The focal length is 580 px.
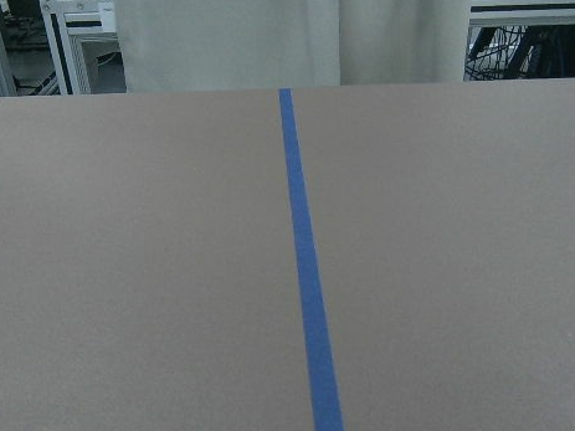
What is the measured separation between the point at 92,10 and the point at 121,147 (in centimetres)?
73.3

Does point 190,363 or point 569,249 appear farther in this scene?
point 569,249

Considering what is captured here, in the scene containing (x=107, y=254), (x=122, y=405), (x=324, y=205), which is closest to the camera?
(x=122, y=405)

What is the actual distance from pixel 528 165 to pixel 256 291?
0.22m

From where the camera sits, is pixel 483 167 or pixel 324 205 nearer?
pixel 324 205

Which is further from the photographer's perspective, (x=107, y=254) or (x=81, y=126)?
(x=81, y=126)

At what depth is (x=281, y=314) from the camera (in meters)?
0.26

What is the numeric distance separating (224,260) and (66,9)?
92.1 centimetres

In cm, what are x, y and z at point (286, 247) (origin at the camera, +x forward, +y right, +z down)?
(31.0, -0.1, 1.7)

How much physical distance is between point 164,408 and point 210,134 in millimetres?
264

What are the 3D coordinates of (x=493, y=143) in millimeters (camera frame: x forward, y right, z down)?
(416, 145, -51)

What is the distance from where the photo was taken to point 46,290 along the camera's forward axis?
28.3cm

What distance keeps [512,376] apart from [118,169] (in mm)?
282

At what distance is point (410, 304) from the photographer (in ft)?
0.88

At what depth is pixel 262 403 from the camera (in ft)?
0.72

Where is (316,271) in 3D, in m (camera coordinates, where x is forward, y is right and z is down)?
(0.291, 0.014, 0.028)

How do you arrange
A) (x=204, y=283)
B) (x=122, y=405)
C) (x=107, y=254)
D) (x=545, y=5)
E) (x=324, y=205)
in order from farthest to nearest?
(x=545, y=5) > (x=324, y=205) > (x=107, y=254) > (x=204, y=283) > (x=122, y=405)

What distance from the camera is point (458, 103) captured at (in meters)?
0.48

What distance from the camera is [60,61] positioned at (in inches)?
42.97

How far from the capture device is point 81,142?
1.436 feet

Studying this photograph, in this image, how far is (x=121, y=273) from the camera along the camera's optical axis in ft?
0.96

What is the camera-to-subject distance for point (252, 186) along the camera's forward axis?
1.216 ft

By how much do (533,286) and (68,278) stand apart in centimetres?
22.9
